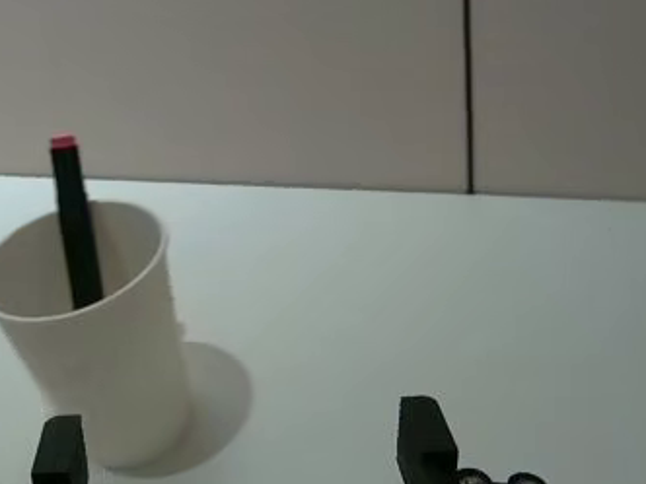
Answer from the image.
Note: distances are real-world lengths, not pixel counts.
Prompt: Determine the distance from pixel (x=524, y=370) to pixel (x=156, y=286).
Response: 19.8 cm

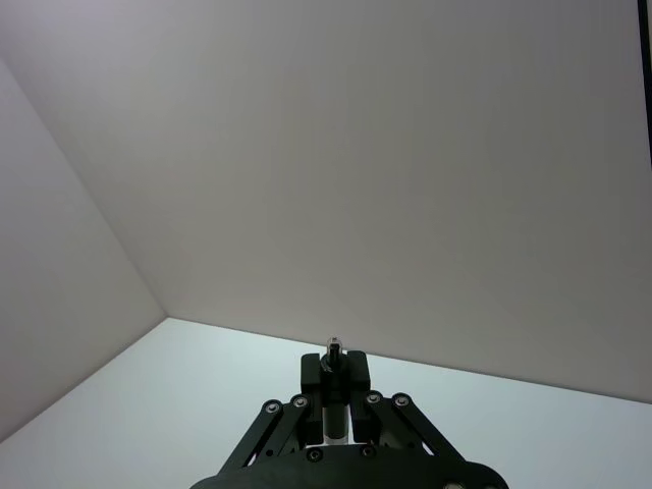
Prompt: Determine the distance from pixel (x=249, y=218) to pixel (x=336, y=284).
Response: 16.0 cm

